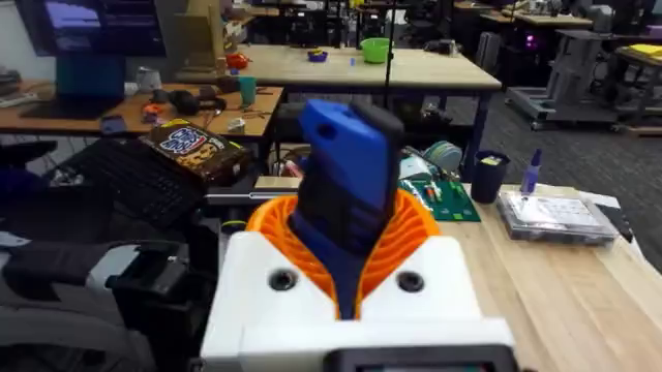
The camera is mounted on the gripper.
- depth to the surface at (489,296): 59.0cm
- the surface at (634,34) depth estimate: 334.3cm
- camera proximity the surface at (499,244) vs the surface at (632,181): The surface at (499,244)
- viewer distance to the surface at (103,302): 34.9cm
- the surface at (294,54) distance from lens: 242.2cm
